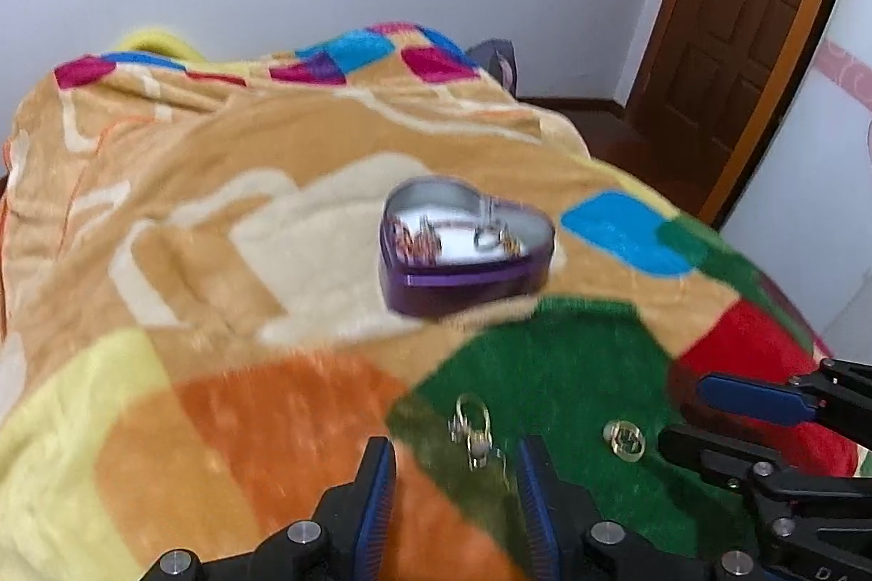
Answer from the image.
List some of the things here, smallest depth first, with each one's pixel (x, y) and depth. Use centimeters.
1. gold ring: [626, 441]; 18.7 cm
2. purple heart-shaped box: [448, 246]; 24.2 cm

